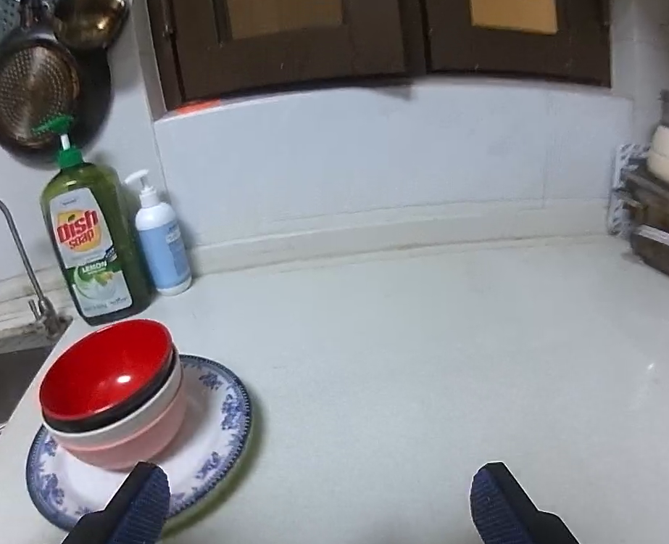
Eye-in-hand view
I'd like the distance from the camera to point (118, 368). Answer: 13.9 inches
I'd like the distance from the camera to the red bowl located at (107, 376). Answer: 13.7 inches
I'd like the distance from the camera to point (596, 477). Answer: 10.9 inches
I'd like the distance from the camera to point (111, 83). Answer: 21.2 inches
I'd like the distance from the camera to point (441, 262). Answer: 24.6 inches
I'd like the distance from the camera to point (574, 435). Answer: 12.5 inches
